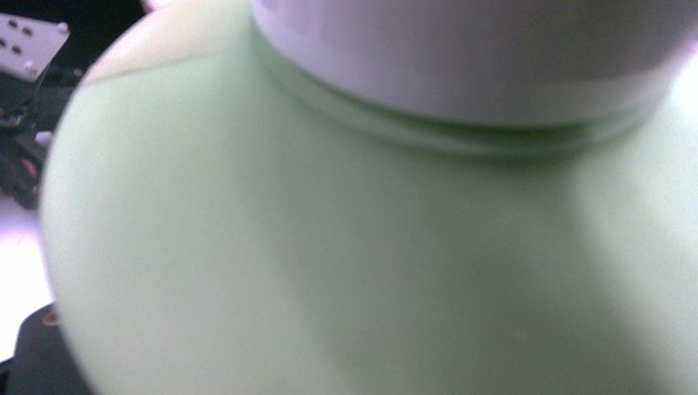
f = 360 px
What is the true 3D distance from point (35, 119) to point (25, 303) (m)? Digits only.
0.134
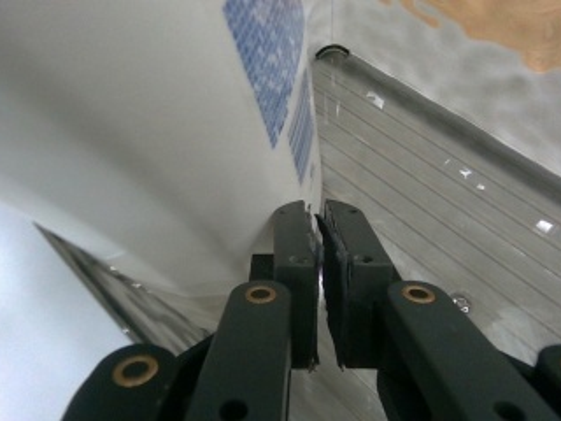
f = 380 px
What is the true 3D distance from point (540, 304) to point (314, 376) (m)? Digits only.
0.091
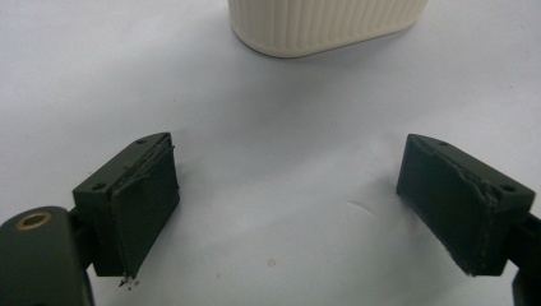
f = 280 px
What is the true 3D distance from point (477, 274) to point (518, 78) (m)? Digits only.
0.108
